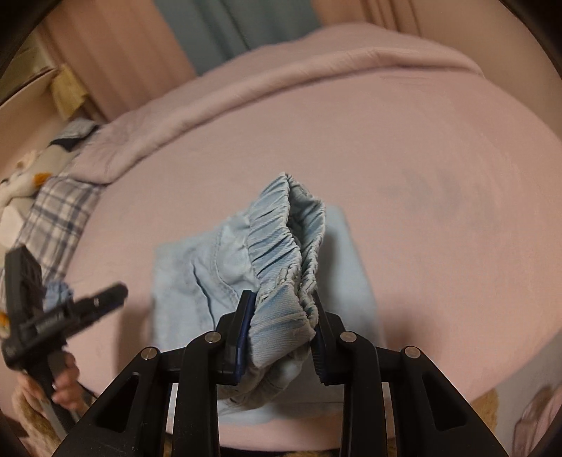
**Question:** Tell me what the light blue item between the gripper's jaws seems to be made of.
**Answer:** It seems to be made of soft, woven fabric.

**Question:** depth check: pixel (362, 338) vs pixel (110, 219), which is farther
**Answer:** pixel (110, 219)

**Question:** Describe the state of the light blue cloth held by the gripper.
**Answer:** bunched up and partly lifted

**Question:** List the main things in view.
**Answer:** a pink bed, light blue cloth, black grippers, a plaid cloth, a hand, curtains

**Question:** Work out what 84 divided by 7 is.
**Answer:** 12

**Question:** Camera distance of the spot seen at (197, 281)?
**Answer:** 0.210 m

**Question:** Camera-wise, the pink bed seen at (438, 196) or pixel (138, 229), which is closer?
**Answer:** the pink bed seen at (438, 196)

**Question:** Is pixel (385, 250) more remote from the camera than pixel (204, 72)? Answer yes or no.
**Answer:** no

